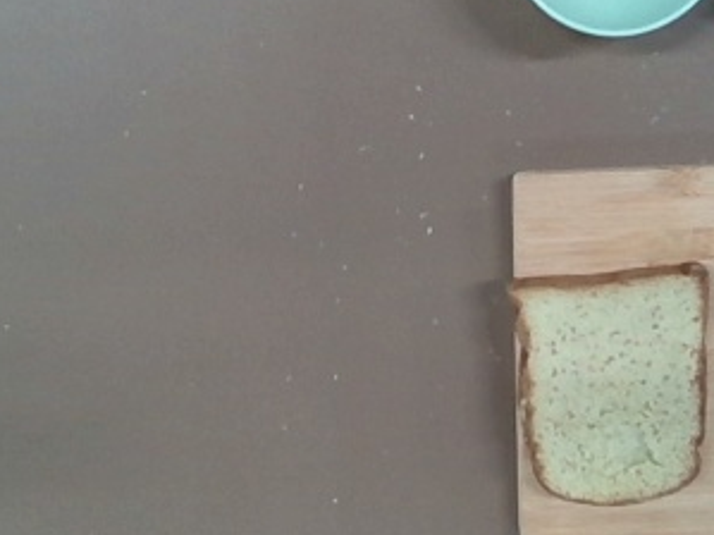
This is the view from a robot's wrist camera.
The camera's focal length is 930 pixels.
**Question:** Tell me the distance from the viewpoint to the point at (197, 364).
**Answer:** In this image, the depth of the point at (197, 364) is roughly 580 mm.

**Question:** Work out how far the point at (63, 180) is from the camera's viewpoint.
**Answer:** The camera is separated from the point at (63, 180) by 562 mm.

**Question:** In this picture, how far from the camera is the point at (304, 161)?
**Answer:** Measured from the camera, the point at (304, 161) is 548 mm away.

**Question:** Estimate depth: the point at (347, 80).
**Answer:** The point at (347, 80) appears at a camera distance of 536 mm.

